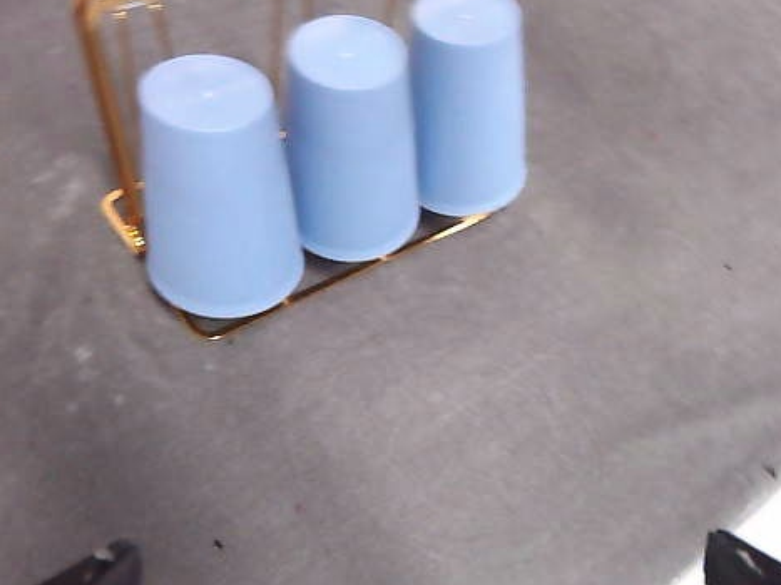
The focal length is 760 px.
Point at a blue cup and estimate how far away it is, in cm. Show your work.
Position in the image: (224, 258)
Opposite edges: (216, 56), (227, 316)
Apparent size = sqrt((227 - 216)^2 + (316 - 56)^2) = 260 px
Real size ≈ 12.7 cm
Distance = focal length * real size / apparent size = 760 * 12.7 / 260 = 37.1 cm
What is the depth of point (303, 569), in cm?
38.4
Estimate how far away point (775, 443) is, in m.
0.470
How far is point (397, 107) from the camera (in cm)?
38.4
